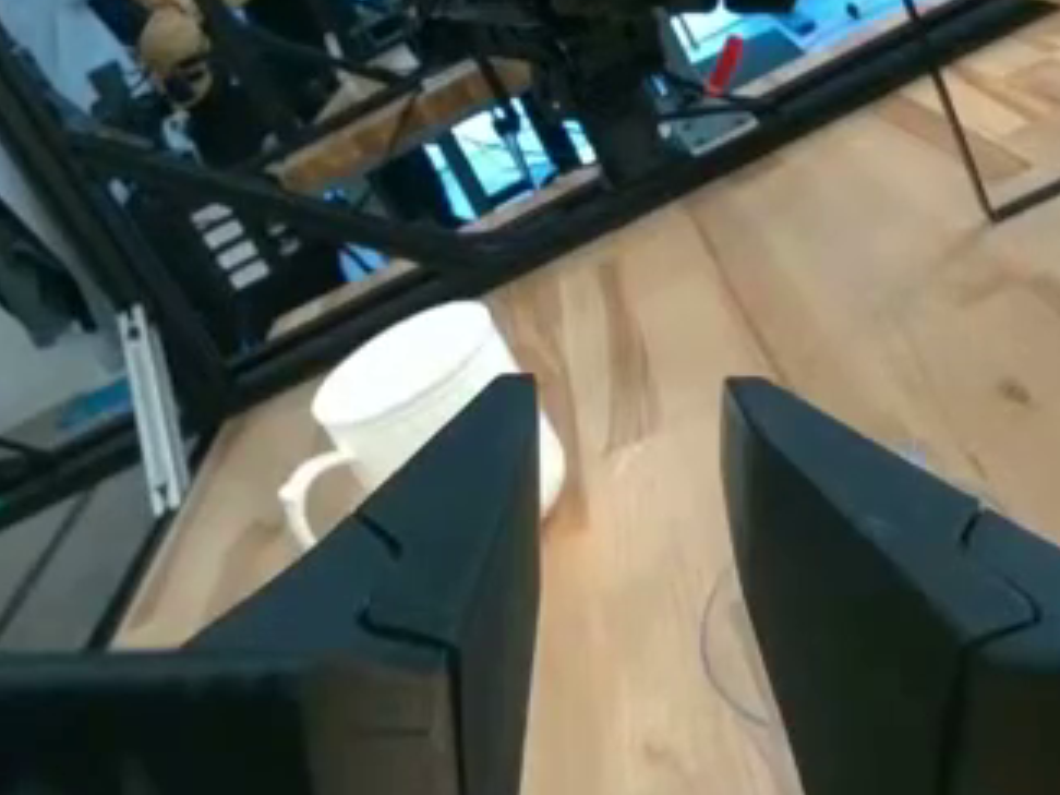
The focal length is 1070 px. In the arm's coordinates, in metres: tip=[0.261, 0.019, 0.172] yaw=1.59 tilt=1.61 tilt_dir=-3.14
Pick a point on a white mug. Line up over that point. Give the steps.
White mug: pixel (410, 377)
Going straight down, the gripper lands: below the picture
Gap right in the picture ≈ -0.126 m
Gap up in the picture ≈ 0.304 m
Picture right, in the arm's axes = (cos(yaw), sin(yaw)) = (cos(1.59), sin(1.59)) = (-0.019, 1.000)
Picture up, in the arm's axes = (-sin(yaw), cos(yaw)) = (-1.000, -0.019)
Move = gap right × picture right + gap up × picture up = -0.126 × (-0.019, 1.000) + 0.304 × (-1.000, -0.019) = (-0.302, -0.132) m
New position = tip + move = (0.261, 0.019) + (-0.302, -0.132) = (-0.041, -0.113) m
Length of the move = √((-0.302)² + (-0.132)²) = 0.330 m
Lined up before the move (within 0.02 m)? 0.330 ≥ 0.02, so no
